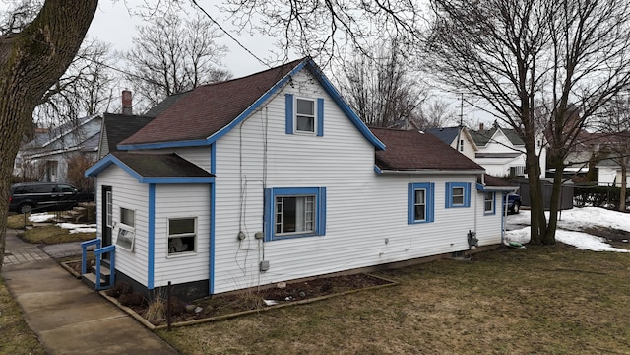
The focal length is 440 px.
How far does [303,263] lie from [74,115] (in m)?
12.6

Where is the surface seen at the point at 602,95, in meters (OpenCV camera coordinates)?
(11.04, -3.15, 16.77)

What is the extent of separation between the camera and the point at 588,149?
1013 inches

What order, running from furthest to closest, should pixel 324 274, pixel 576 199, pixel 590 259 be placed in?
pixel 576 199 > pixel 590 259 > pixel 324 274

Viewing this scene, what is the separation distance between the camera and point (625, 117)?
18.4 metres

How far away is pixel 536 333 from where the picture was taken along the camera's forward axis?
28.0 ft

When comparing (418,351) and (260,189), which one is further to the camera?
(260,189)

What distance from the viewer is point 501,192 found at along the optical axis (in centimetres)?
1742

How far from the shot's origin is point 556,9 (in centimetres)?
1608

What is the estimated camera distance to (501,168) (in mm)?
44875

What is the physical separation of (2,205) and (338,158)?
854 centimetres

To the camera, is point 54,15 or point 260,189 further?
point 260,189

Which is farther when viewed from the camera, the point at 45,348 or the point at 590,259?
the point at 590,259

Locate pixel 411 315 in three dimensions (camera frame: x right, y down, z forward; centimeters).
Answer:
(208, 295, 941)

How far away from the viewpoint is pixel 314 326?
8500 mm

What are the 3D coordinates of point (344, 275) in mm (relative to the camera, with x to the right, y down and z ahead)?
(824, 2780, 12414)

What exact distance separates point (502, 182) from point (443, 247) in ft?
14.4

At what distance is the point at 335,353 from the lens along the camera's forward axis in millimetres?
7320

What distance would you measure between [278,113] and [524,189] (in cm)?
2527

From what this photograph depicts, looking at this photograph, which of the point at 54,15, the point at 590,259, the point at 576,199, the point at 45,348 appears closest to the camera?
the point at 54,15

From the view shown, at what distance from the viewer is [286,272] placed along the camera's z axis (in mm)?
11188

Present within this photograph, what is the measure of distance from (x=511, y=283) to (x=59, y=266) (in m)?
13.1

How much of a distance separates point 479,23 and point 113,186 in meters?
12.3
